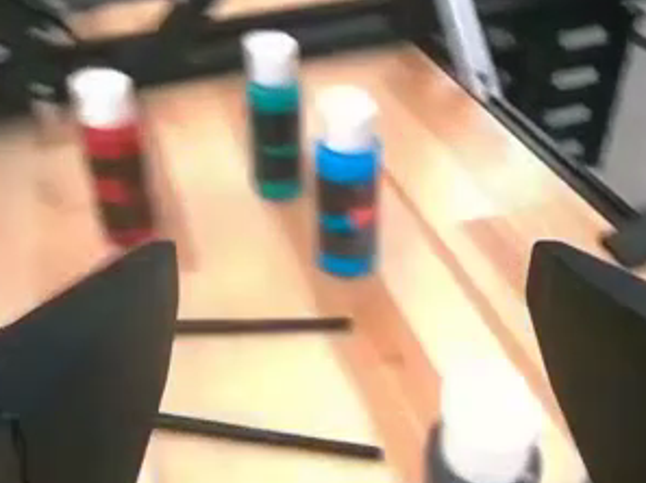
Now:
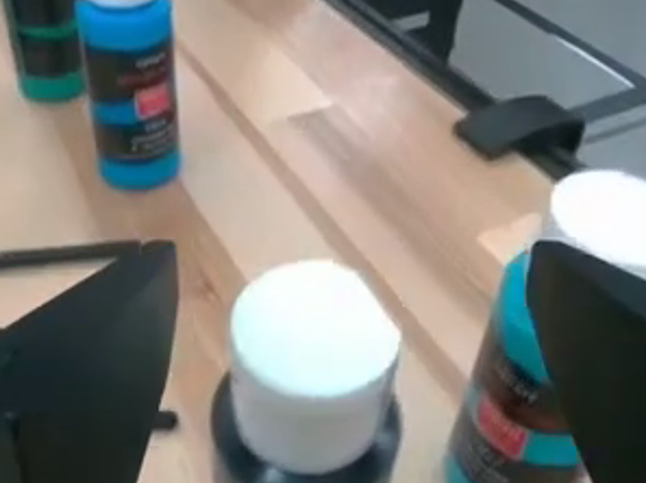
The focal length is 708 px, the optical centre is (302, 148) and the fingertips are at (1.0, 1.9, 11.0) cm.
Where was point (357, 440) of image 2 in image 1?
[512, 472]
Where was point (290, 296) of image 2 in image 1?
[472, 375]
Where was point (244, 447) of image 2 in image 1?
[446, 468]
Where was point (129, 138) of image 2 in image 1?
[342, 239]
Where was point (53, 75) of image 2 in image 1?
[279, 180]
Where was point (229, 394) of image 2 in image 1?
[438, 436]
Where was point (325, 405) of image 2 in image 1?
[496, 449]
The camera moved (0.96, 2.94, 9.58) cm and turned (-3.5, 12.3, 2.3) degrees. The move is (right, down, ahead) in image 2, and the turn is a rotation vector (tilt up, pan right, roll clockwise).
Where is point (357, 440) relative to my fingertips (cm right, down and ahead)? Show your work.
Same point in image 1: (512, 472)
Lens distortion: small
With the camera's turn undone = (512, 472) rotated by (3.5, -12.3, -2.3) degrees = (362, 404)
Shift in y = 404 - 440 = -36 px
Pixels from centre = 404 - 148 = 256 px
Depth = (focal length * move down - pixels from centre * move ahead) / shift = (708 * 2.94 - 256 * 9.58) / (-36) = (2081.52 - 2452.48) / (-36) = -370.96 / (-36) = 10.3 cm
Right of the camera = (x - centre x) * depth / focal length = (357 - 302) * 10.3 / 708 = 0.8 cm
Down from the camera = (y - centre y) * depth / focal length = (440 - 148) * 10.3 / 708 = 4.2 cm
Offset = (right, down, depth) - fingertips = (0.8, 4.2, 10.3) - (1.0, 1.9, 11.0) = (-0.2, 2.3, -0.7) cm
Would closing now pinch that exact spot? no
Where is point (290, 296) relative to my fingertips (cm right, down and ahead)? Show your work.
Same point in image 1: (472, 375)
Lens distortion: small, but the shift is too small to rely on once the turn is undone
Estimated depth ~ 11.5 cm
Right of the camera = (x - centre x) * depth / focal length = (290 - 302) * 11.5 / 708 = -0.2 cm
Down from the camera = (y - centre y) * depth / focal length = (296 - 148) * 11.5 / 708 = 2.4 cm
Offset = (right, down, depth) - fingertips = (-0.2, 2.4, 11.5) - (1.0, 1.9, 11.0) = (-1.2, 0.5, 0.5) cm
Would closing now pinch that exact spot? yes
